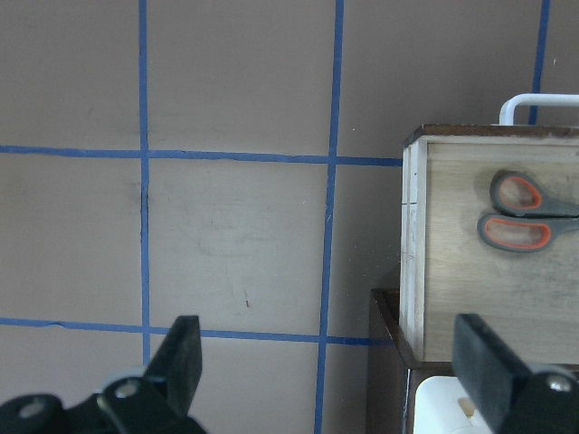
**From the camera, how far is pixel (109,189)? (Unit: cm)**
Depth: 54.1 cm.

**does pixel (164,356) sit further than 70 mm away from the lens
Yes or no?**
Yes.

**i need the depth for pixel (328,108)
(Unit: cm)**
51.7 cm or so.

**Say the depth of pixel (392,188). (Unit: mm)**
The depth is 527 mm.

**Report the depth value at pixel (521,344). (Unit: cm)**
41.6 cm.

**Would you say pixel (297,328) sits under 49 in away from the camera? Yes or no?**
Yes.

